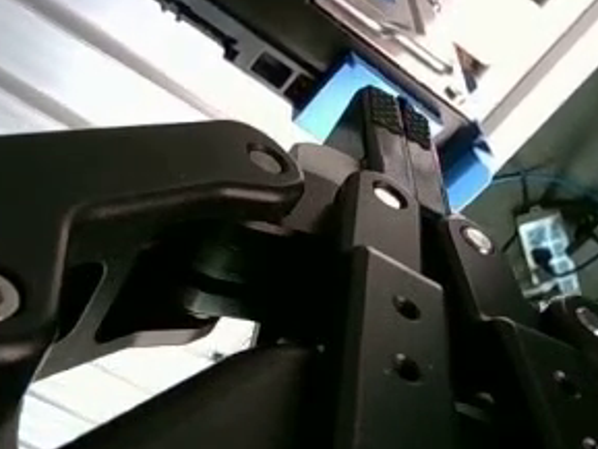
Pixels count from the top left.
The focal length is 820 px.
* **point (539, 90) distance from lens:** 34.0 cm
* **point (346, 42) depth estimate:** 17.0 cm
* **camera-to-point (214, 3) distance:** 16.6 cm
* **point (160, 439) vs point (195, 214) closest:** point (160, 439)
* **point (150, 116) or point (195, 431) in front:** point (195, 431)
